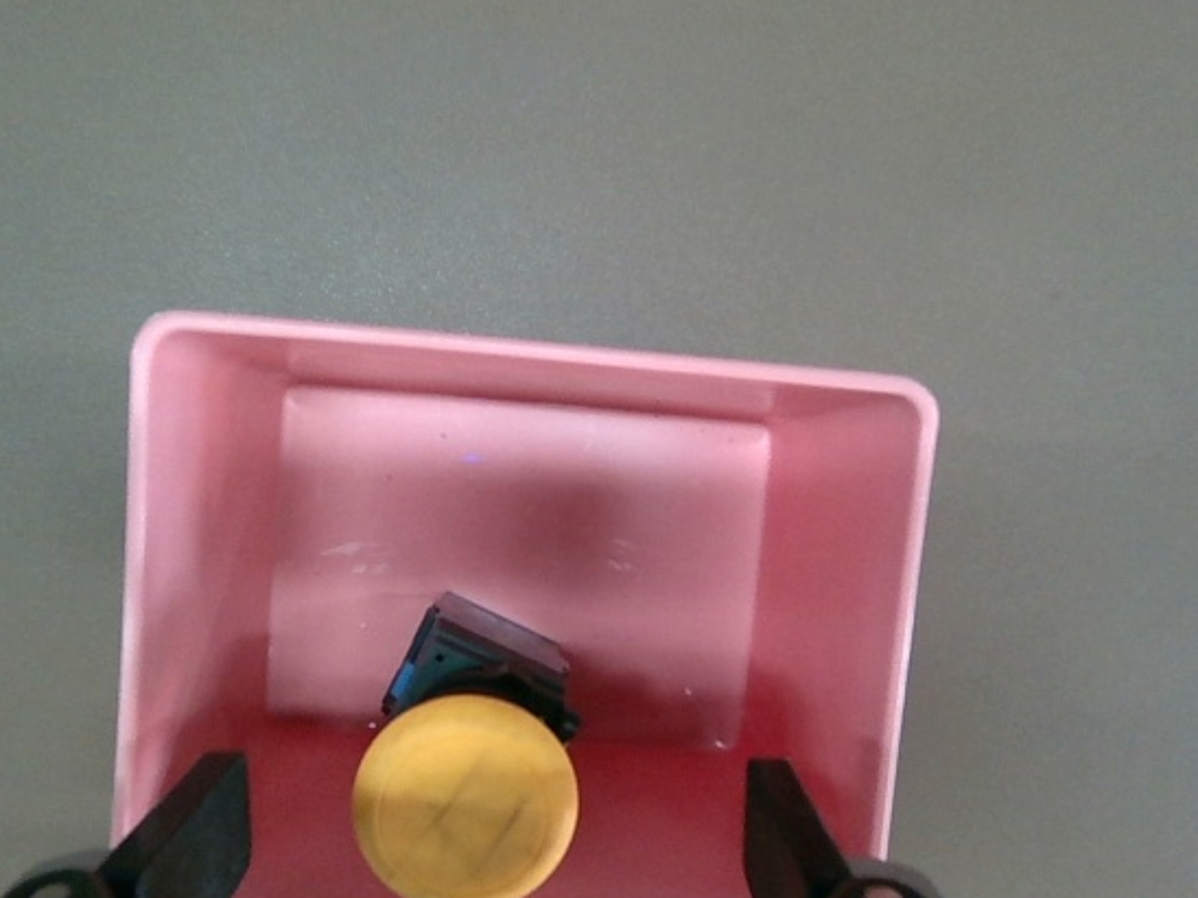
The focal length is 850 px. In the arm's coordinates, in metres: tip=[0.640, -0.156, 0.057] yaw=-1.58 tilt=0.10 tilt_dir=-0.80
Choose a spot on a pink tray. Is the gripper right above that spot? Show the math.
Pink tray: pixel (702, 523)
Where the gripper would land: (505, 778)
Offset right in the picture: about 0.055 m
Offset up in the picture: about 0.043 m
Picture right, in the arm's axes = (cos(yaw), sin(yaw)) = (cos(-1.58), sin(-1.58)) = (-0.009, -1.000)
Picture up, in the arm's axes = (-sin(yaw), cos(yaw)) = (1.000, -0.009)
Move = offset right * picture right + offset up * picture up = 0.055 * (-0.009, -1.000) + 0.043 * (1.000, -0.009) = (0.043, -0.055) m
Goal = tip + move = (0.640, -0.156) + (0.043, -0.055) = (0.683, -0.211) m
Length of the move = sqrt(0.043^2 + (-0.055)^2) = 0.070 m
Lined up (within 0.02 m)? 0.070 >= 0.02, so no
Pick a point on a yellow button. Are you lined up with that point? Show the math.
Yellow button: pixel (464, 796)
Where the gripper would land: (505, 778)
Offset right in the picture: about -0.007 m
Offset up in the picture: about 0.006 m, ignoring height (the point only appears below the landing spot because of the viewpoint)
Picture right, in the arm's axes = (cos(yaw), sin(yaw)) = (cos(-1.58), sin(-1.58)) = (-0.009, -1.000)
Picture up, in the arm's axes = (-sin(yaw), cos(yaw)) = (1.000, -0.009)
Move = offset right * picture right + offset up * picture up = -0.007 * (-0.009, -1.000) + 0.006 * (1.000, -0.009) = (0.006, 0.007) m
Goal = tip + move = (0.640, -0.156) + (0.006, 0.007) = (0.646, -0.149) m
Length of the move = sqrt(0.006^2 + 0.007^2) = 0.009 m
Lined up (within 0.02 m)? 0.009 < 0.02, so yes
